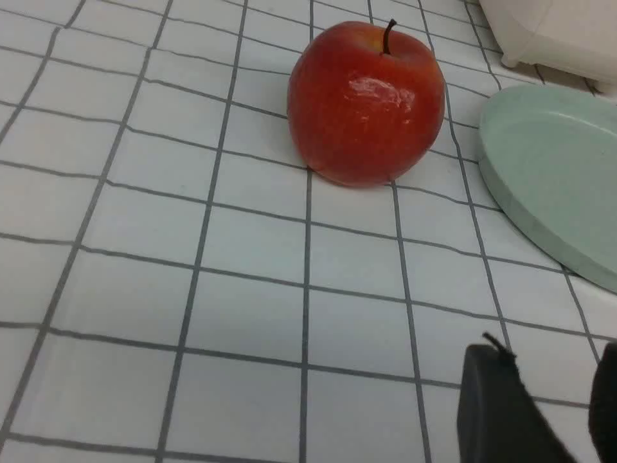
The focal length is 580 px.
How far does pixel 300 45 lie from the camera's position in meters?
0.368

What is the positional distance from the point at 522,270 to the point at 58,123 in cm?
22.6

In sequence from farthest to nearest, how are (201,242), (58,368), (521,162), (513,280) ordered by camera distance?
(521,162), (513,280), (201,242), (58,368)

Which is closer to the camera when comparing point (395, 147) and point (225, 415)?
point (225, 415)

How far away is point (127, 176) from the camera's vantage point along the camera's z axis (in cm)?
25.0

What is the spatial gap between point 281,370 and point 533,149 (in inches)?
9.51

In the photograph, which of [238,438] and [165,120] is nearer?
[238,438]

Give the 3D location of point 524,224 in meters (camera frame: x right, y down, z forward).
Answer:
(0.112, -0.003, 0.298)

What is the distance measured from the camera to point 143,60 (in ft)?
1.008

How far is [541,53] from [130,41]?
0.915 ft

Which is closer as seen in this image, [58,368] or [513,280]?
[58,368]

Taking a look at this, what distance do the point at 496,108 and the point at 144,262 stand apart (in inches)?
9.86

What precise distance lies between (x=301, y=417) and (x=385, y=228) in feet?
0.361

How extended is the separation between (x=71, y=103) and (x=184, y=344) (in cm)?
13.5

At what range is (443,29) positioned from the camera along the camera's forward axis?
1.471 ft

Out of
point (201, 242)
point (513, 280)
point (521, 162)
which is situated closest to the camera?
point (201, 242)

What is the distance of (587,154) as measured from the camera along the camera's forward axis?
0.383 metres

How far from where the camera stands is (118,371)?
0.624ft

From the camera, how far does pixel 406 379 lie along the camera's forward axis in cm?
22.1

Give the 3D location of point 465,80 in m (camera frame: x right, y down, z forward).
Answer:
(0.110, -0.106, 0.404)

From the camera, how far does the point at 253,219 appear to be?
0.835ft

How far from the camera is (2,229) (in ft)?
0.703

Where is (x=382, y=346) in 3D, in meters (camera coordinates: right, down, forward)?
(0.029, 0.046, 0.228)
